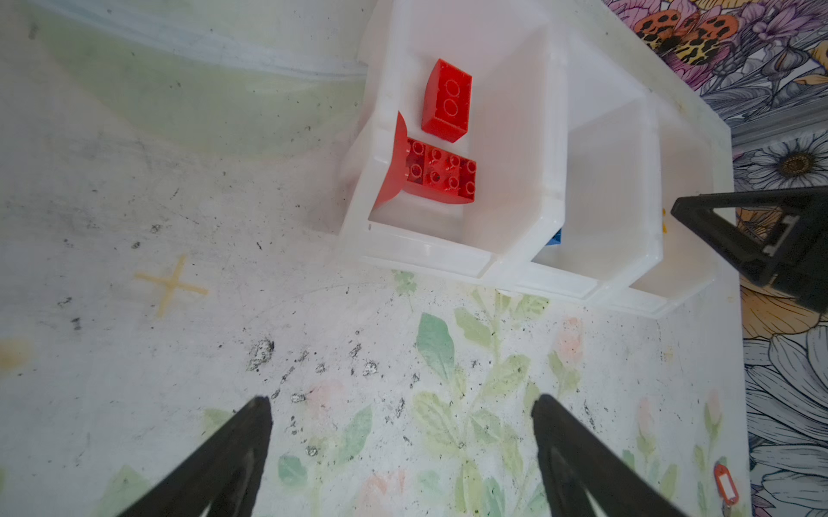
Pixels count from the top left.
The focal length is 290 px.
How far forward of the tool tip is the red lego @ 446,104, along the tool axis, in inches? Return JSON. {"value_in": 7.5}
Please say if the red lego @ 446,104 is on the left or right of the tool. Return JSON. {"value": "right"}
